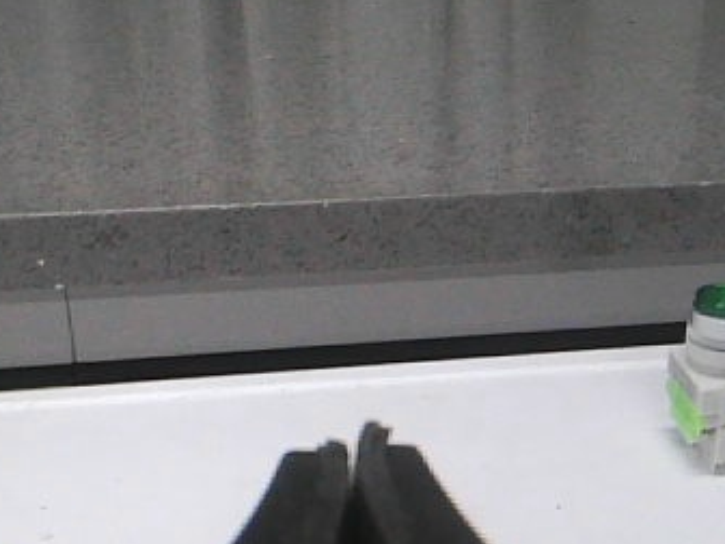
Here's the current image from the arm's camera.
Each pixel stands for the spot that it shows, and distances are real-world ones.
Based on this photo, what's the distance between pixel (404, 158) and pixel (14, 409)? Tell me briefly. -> The distance separating pixel (404, 158) and pixel (14, 409) is roughly 23.3 cm.
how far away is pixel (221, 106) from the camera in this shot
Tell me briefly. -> The range from the camera to pixel (221, 106) is 64.1 cm.
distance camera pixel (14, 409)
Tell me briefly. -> Pixel (14, 409) lies at roughly 51.2 cm from the camera.
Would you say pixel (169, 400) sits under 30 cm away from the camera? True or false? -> false
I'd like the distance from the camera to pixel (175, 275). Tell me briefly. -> In camera coordinates, pixel (175, 275) has a depth of 50.7 cm.
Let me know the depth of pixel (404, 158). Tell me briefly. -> Pixel (404, 158) sits 55.7 cm from the camera.
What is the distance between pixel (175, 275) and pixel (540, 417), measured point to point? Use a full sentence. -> Measured point to point, pixel (175, 275) and pixel (540, 417) are 18.8 cm apart.
